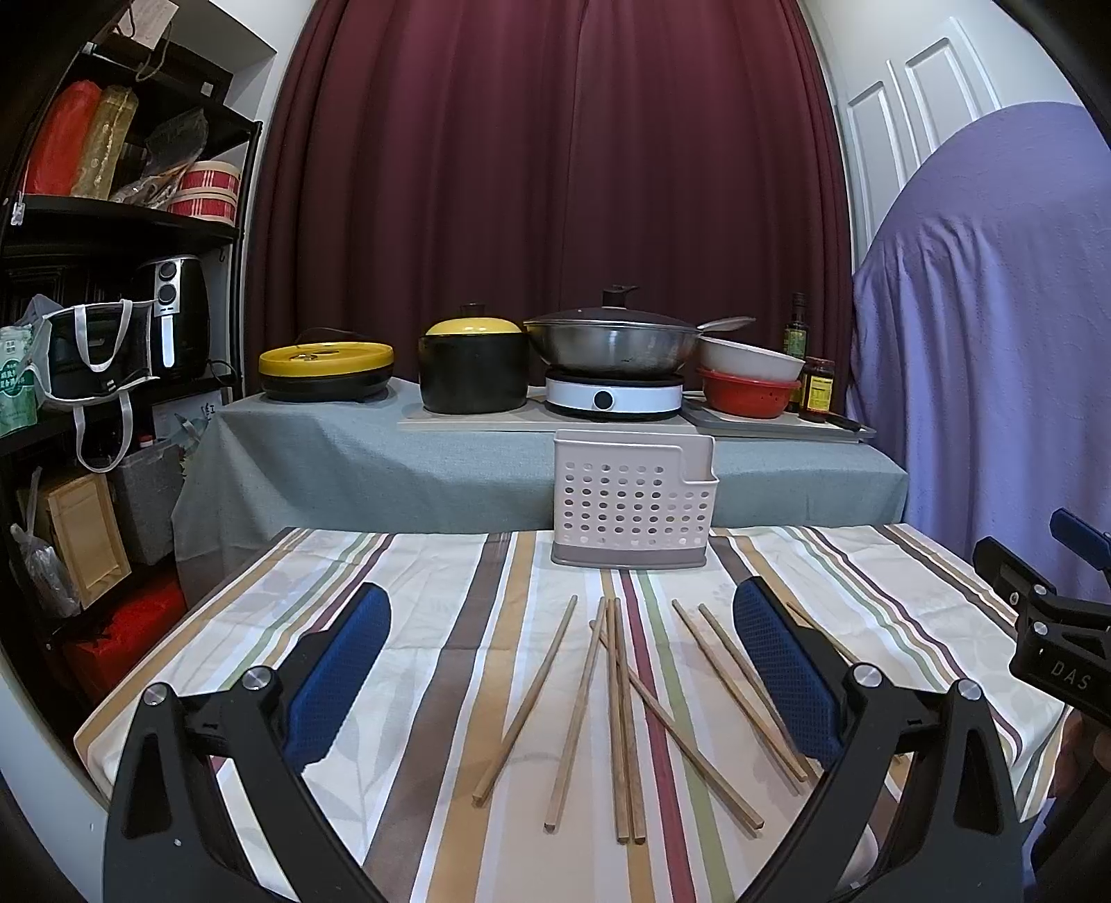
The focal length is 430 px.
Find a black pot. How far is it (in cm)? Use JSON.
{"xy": [472, 358], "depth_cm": 70.9}
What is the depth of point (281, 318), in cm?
97.2
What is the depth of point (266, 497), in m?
0.635
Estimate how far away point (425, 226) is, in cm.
98.6
